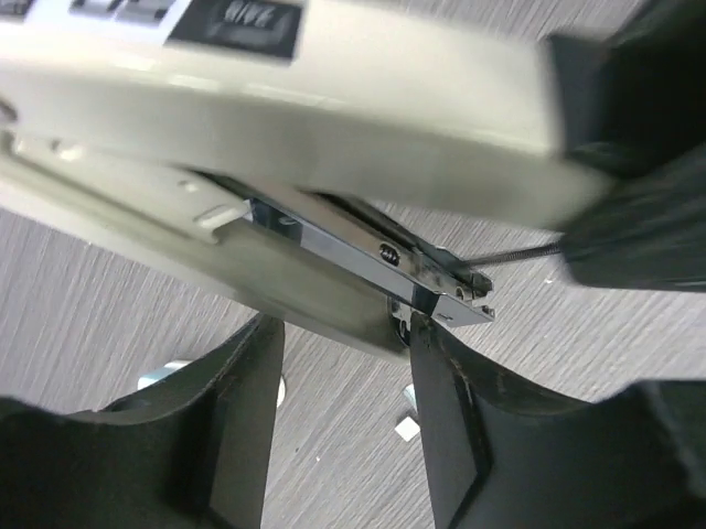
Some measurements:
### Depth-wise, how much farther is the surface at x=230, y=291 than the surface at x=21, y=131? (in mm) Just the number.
36

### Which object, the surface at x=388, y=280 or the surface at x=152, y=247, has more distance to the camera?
surface at x=388, y=280

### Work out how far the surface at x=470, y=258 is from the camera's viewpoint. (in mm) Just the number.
259

